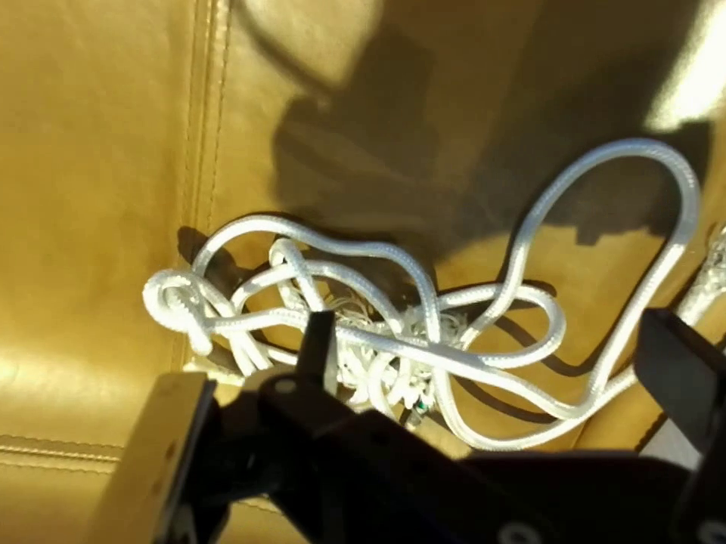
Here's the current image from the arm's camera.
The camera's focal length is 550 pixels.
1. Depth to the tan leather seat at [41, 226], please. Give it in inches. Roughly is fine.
Roughly 10in from the viewpoint.
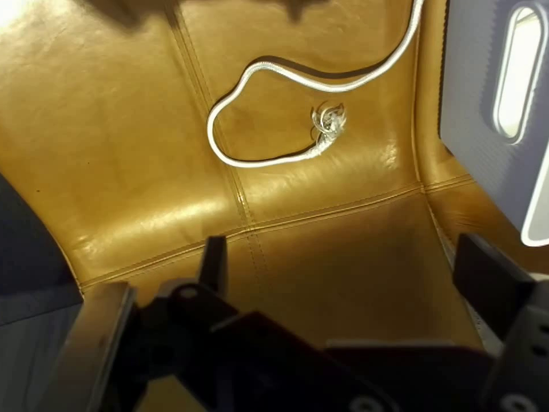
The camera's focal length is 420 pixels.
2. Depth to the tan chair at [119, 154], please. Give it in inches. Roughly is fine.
Roughly 17in from the viewpoint.
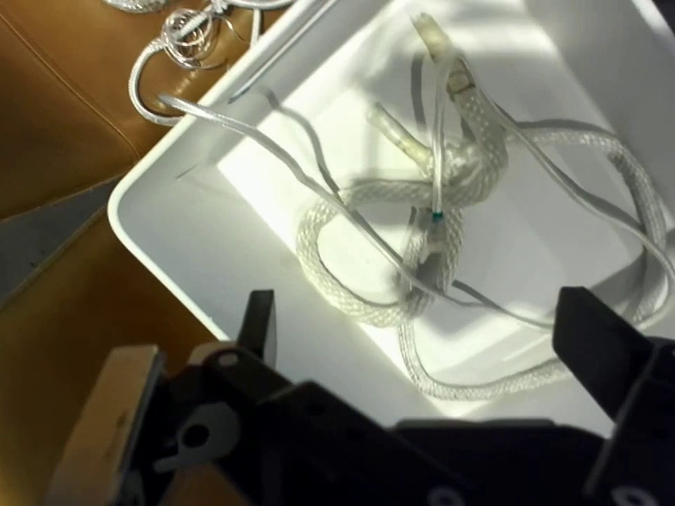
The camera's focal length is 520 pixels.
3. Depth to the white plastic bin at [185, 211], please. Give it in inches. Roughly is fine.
Roughly 15in from the viewpoint.
